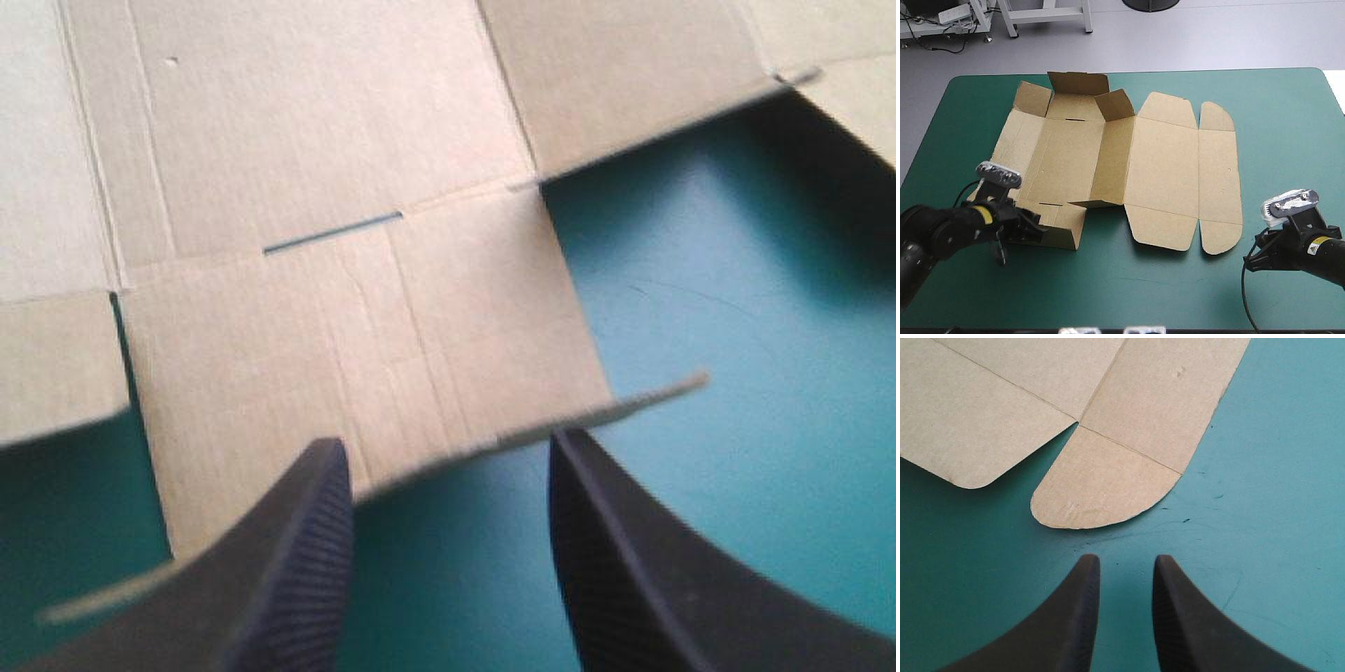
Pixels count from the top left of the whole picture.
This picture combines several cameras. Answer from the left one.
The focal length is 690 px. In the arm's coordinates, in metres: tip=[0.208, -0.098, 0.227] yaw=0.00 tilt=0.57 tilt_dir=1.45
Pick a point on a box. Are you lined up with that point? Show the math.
Box: at (321, 138)
Going straight down, the gripper lands at: (420, 464)
Gap right in the image: about -0.039 m
Gap up in the image: about 0.136 m
Image right, in the arm's axes = (cos(yaw), sin(yaw)) = (cos(0.00), sin(0.00)) = (1.000, 0.000)
Image up, in the arm's axes = (-sin(yaw), cos(yaw)) = (0.000, 1.000)
Move = gap right * image right + gap up * image up = -0.039 * (1.000, 0.000) + 0.136 * (0.000, 1.000) = (-0.039, 0.136) m
New position = tip + move = (0.208, -0.098) + (-0.039, 0.136) = (0.169, 0.038) m
Distance to move = sqrt((-0.039)^2 + 0.136^2) = 0.141 m
Lined up (within 0.02 m)? 0.141 >= 0.02, so no
